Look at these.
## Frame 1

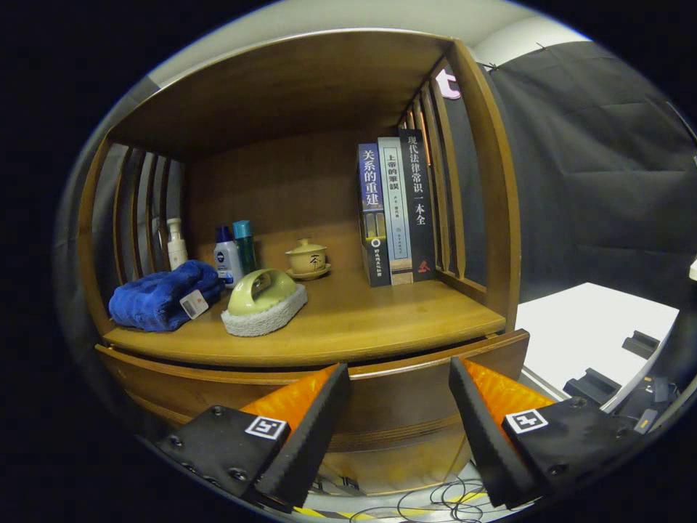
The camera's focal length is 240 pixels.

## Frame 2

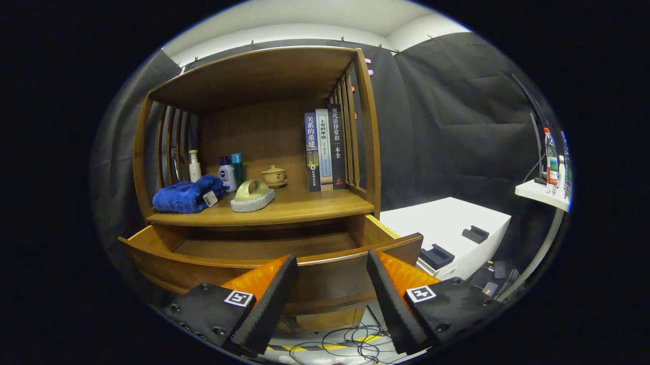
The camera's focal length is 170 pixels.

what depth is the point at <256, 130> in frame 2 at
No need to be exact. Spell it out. Twenty-two inches.
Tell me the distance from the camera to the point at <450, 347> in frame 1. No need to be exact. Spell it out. Seven inches.
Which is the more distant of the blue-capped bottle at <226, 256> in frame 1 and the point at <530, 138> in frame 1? The point at <530, 138> in frame 1.
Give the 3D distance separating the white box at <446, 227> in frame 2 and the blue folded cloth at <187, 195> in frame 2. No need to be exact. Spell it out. Twenty-eight inches.
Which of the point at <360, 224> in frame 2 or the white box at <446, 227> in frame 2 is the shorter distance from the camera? The point at <360, 224> in frame 2.
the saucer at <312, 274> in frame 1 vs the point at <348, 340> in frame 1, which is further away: The saucer at <312, 274> in frame 1.
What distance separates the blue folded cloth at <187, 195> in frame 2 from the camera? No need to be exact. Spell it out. Eleven inches.
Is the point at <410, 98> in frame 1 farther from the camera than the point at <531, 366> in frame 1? Yes.
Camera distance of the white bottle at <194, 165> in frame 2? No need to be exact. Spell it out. Seventeen inches.
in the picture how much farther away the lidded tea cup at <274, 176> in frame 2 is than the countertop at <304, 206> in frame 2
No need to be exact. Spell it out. Eight inches.
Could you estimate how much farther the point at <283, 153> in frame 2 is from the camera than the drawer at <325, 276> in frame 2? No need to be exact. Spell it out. Nineteen inches.
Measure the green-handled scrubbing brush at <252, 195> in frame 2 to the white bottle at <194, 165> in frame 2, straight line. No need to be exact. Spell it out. Fourteen inches.
